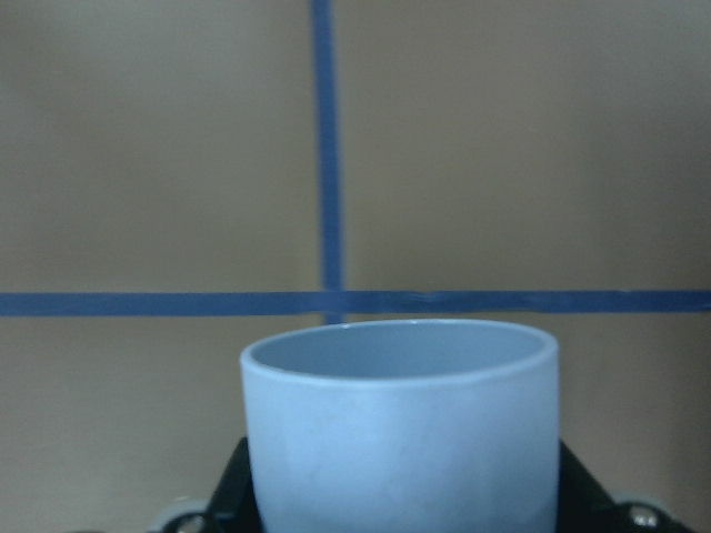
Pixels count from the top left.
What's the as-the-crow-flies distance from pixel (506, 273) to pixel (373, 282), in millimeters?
58
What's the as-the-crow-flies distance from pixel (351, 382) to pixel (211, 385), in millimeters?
122
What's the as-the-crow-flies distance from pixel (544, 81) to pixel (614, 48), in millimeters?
38
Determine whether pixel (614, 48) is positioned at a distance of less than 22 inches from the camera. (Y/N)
Y
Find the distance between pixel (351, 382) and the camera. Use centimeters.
10.7
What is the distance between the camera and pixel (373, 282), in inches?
8.7
